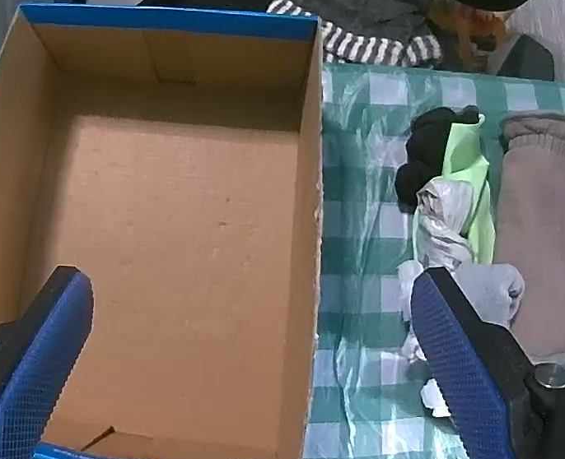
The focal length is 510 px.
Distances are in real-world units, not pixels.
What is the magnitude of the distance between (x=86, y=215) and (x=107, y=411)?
0.16 meters

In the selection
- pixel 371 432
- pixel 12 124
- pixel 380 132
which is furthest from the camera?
pixel 380 132

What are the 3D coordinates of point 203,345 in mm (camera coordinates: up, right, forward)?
(-92, -59, 384)

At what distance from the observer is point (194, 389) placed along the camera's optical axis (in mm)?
376

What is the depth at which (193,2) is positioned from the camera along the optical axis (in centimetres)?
69.6

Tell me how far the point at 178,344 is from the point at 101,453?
114 mm

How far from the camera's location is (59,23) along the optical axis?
1.107 ft

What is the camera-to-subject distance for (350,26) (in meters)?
0.68

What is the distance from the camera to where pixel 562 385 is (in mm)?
81

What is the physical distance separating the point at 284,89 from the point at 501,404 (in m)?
0.37

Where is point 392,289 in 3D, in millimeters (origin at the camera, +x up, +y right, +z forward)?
(-50, 89, 405)

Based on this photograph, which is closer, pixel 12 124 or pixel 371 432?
pixel 12 124

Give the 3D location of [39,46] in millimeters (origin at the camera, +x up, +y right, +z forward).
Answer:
(145, -201, 361)

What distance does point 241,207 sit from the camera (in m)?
0.41

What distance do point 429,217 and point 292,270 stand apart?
0.362ft

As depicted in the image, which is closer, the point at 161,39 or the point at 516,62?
the point at 161,39

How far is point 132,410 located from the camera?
0.37 m

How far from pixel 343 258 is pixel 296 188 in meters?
0.07

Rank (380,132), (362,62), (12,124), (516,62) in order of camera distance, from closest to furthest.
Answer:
(12,124) < (380,132) < (516,62) < (362,62)

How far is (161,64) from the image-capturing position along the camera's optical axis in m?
0.39

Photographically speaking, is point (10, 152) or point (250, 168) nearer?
point (10, 152)

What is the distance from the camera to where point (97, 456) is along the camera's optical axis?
0.28m

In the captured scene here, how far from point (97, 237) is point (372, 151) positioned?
242 mm
